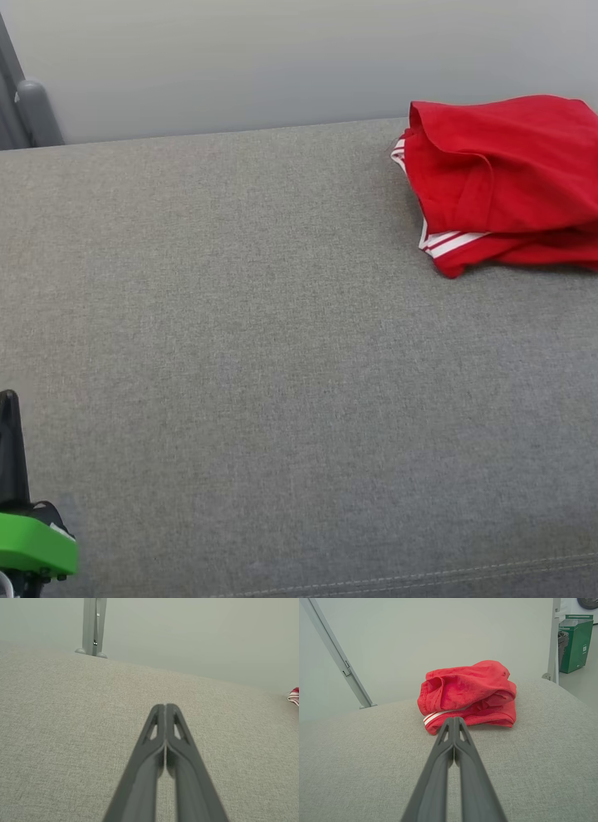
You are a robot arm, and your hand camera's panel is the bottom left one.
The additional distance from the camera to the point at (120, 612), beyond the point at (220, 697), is 23.3 cm.
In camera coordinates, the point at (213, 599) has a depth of 60.2 cm.
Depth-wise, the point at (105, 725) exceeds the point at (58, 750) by 4.0 cm.
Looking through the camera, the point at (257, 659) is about 70.4 cm away.
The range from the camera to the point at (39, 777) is 20.7 cm.
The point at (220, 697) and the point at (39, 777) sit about 30.5 cm from each other.
